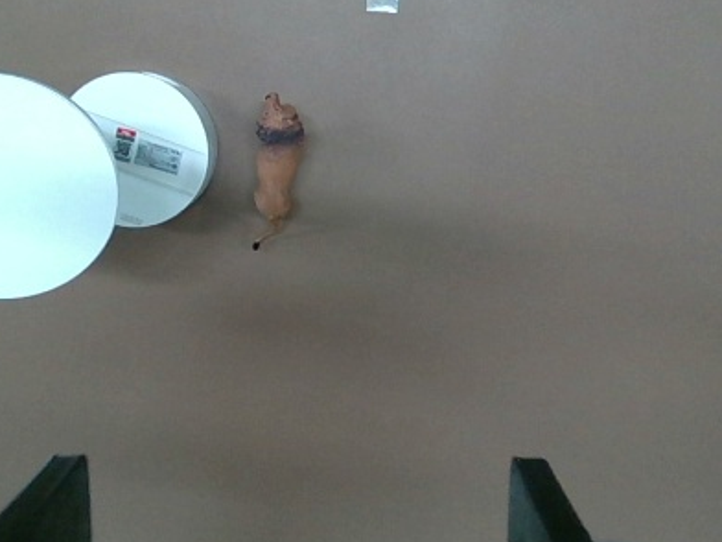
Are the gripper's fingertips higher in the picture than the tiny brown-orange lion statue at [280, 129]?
No.

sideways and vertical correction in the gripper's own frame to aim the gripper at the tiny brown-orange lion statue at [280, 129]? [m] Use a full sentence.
Aligning the claw with the tiny brown-orange lion statue at [280, 129] in the gripper's frame takes 0.036 meters left and 0.084 meters up.

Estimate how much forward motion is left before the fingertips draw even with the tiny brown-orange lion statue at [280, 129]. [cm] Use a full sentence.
The approach-axis offset between the TCP and the tiny brown-orange lion statue at [280, 129] is 33.8 centimeters.

